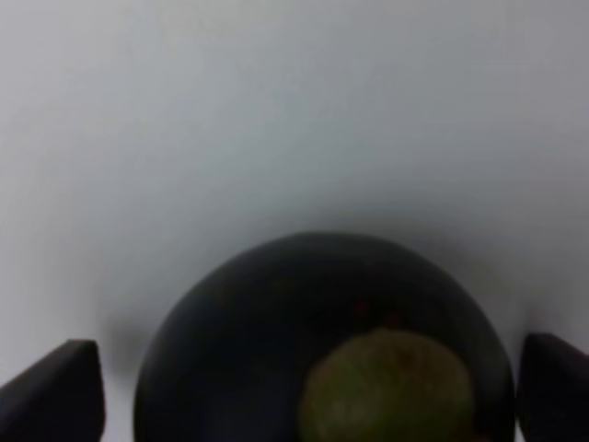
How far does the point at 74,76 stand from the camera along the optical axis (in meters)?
0.12

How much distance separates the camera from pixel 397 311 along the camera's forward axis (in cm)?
9.2

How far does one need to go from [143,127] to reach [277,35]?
3.5 centimetres

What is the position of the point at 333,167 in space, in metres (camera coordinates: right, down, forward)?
(0.009, -0.013, 0.125)

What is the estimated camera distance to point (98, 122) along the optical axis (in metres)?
0.12

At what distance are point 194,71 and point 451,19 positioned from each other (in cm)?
5.4

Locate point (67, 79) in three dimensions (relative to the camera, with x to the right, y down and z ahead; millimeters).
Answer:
(-48, -31, 119)

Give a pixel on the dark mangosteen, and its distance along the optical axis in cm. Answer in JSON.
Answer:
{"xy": [322, 341], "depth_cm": 8.9}

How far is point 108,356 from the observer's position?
141mm

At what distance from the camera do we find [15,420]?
8.7cm

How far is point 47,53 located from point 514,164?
0.10 metres

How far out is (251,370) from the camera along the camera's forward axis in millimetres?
90

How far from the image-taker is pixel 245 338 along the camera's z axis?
93mm

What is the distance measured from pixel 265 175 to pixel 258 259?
0.03 meters

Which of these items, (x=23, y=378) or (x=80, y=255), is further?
(x=80, y=255)

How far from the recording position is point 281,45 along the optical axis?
11.6cm

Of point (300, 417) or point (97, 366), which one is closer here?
point (300, 417)

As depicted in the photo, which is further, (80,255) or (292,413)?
(80,255)
